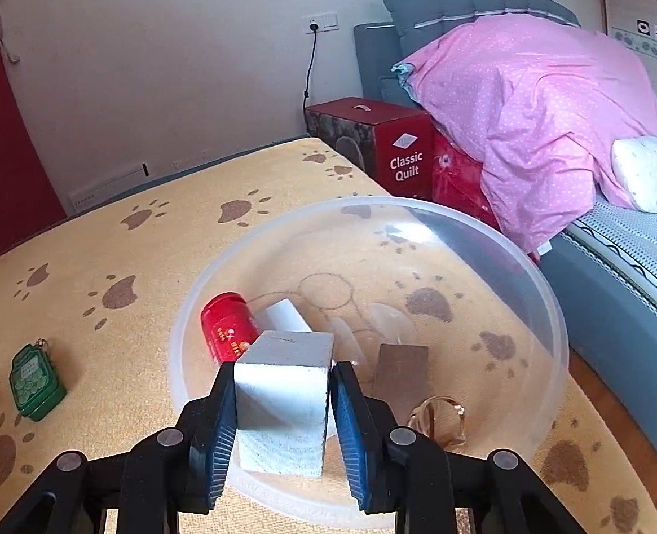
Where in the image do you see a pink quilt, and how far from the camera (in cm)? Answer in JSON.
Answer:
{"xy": [530, 110], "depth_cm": 82.3}

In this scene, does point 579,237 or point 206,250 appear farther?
point 579,237

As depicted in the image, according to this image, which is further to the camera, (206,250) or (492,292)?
(206,250)

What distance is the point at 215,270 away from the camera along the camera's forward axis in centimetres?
22.5

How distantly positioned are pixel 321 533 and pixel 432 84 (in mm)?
1430

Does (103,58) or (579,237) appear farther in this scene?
(103,58)

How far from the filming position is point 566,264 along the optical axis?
87.1 centimetres

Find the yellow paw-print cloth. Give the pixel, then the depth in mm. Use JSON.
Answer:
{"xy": [118, 245], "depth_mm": 329}

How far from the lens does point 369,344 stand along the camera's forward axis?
8.15 inches

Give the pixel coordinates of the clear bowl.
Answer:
(552, 313)

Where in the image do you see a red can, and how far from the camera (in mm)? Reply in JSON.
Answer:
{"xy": [228, 330], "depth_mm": 178}

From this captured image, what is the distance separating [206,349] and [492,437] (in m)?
0.17

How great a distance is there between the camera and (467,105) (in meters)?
1.06

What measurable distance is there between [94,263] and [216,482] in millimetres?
332

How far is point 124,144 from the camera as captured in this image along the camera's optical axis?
4.205ft

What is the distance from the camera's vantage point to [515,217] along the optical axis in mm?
991

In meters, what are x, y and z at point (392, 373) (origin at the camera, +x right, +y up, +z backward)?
(0.033, -0.054, -0.171)

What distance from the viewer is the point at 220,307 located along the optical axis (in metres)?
0.19

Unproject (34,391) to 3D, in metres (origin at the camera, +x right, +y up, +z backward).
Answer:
(-0.204, -0.087, -0.168)

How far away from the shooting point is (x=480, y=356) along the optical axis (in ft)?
0.63
